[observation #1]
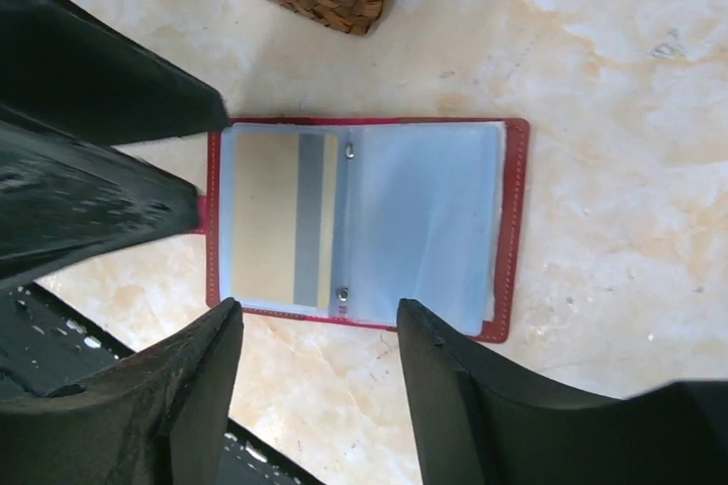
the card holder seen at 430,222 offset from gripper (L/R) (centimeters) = 5.0 to the right
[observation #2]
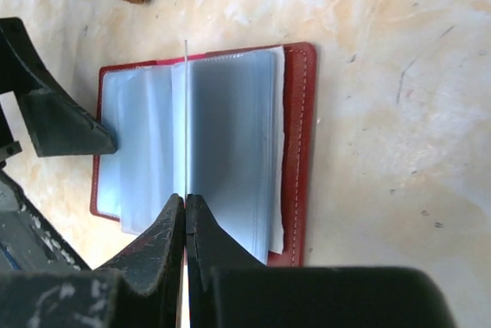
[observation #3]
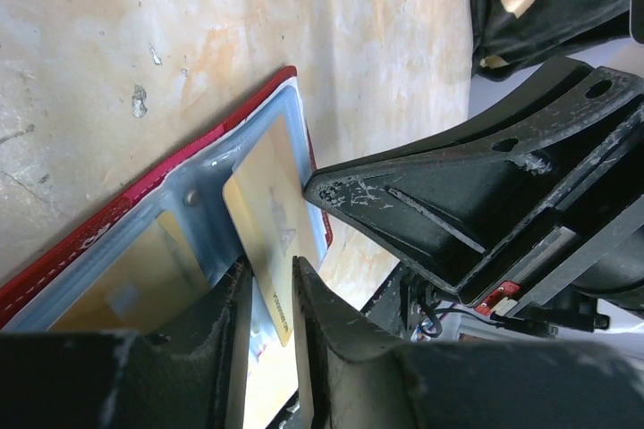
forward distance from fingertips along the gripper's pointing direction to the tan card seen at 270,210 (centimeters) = 1.7
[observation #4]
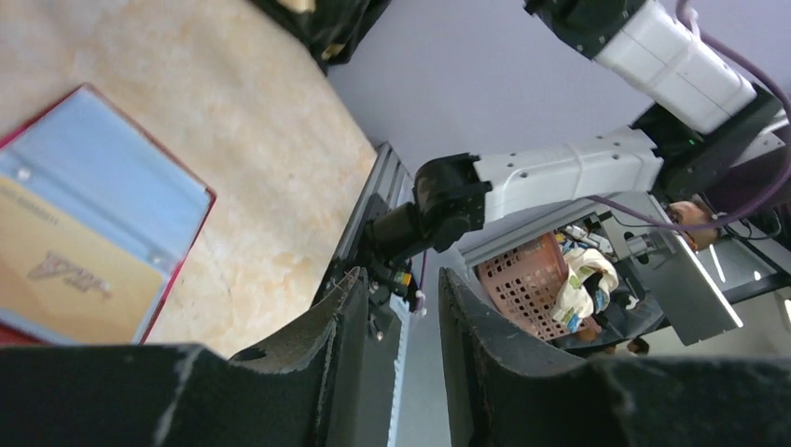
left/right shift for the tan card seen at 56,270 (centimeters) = 15.7 to the left
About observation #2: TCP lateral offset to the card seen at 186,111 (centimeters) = 0.2 to the left
